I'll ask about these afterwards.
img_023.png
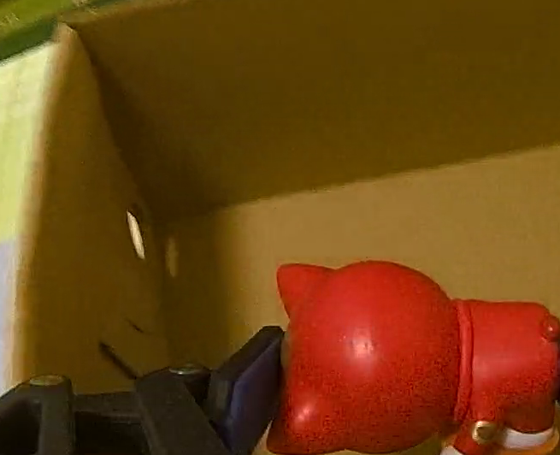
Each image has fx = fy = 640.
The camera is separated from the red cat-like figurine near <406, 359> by 0.13 m.
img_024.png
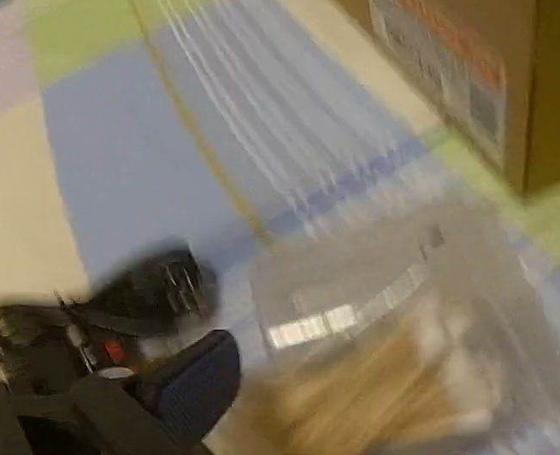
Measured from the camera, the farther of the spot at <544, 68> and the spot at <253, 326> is the spot at <253, 326>.
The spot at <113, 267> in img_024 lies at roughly 0.26 m from the camera.
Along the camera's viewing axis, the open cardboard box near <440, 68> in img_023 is 0.26 m out.
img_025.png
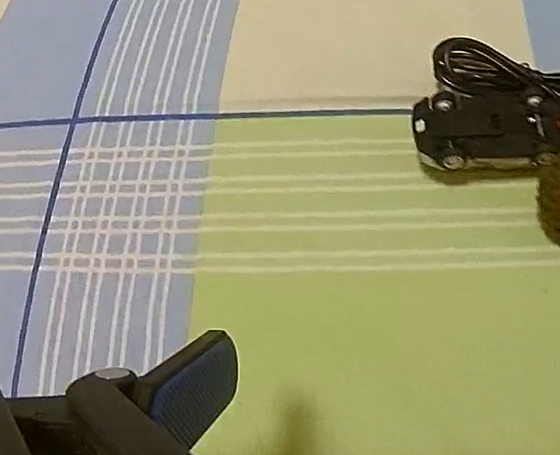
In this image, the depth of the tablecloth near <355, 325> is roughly 0.23 m.
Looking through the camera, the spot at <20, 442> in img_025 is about 0.08 m away.
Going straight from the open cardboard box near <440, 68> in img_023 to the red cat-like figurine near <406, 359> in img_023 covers 0.17 m.
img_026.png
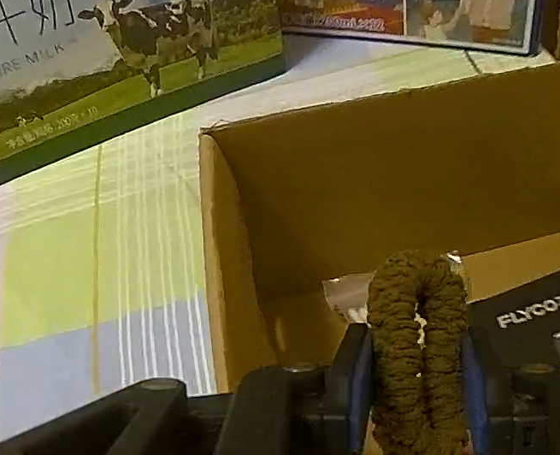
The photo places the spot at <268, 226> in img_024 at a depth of 0.25 m.
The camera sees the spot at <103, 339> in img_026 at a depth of 0.37 m.
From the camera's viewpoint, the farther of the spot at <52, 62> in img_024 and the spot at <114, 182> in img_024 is the spot at <52, 62> in img_024.
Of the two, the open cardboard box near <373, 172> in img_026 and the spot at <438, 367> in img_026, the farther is the open cardboard box near <373, 172> in img_026.
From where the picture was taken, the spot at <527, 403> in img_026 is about 0.10 m away.
